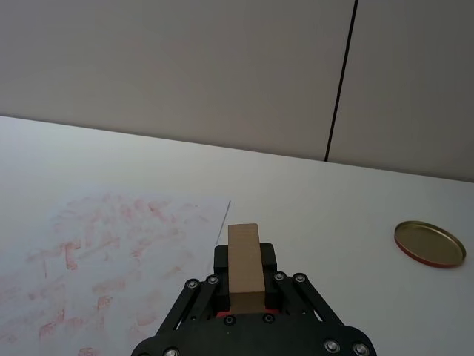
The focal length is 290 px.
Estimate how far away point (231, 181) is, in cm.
42.4
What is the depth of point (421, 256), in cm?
30.5
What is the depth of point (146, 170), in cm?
44.4
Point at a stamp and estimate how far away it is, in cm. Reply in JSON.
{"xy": [243, 265], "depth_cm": 15.0}
